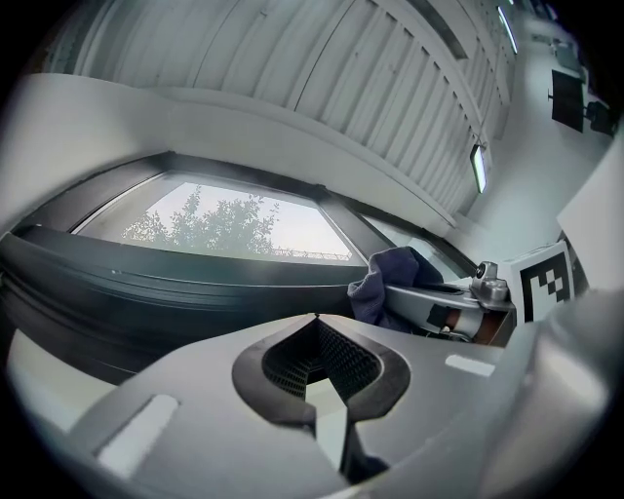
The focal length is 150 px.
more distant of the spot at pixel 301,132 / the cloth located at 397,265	The spot at pixel 301,132.
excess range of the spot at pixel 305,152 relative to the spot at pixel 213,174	14 cm.
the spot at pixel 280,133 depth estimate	69 cm.
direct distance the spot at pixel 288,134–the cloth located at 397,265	89 cm.
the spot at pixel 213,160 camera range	65 cm.
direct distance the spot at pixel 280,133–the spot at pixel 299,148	14 cm.
